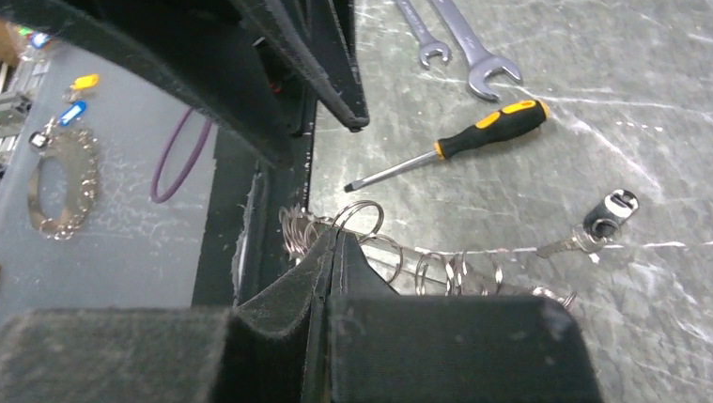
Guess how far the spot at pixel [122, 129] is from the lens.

55.2 cm

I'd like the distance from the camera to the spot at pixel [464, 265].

35.4 cm

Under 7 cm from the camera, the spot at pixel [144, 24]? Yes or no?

No

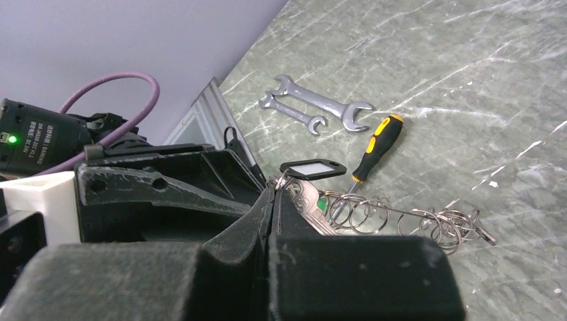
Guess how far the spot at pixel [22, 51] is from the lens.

48.9 cm

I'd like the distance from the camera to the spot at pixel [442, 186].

35.0 cm

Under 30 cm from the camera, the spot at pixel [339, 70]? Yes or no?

No

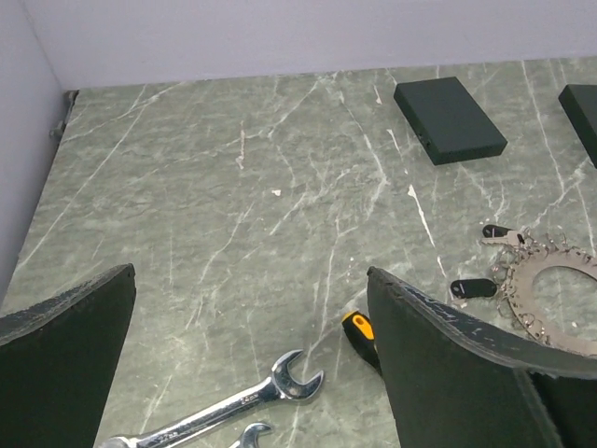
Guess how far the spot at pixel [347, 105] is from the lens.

65.1 cm

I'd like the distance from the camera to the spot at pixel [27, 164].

53.9 cm

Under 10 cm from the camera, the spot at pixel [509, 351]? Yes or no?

Yes

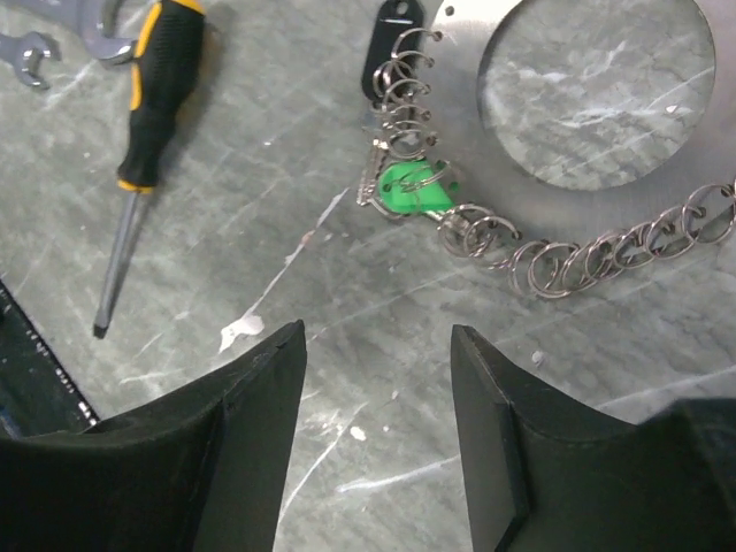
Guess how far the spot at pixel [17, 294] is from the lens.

34.7 cm

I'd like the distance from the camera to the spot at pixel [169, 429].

7.4 cm

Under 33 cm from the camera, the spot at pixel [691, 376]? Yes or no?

Yes

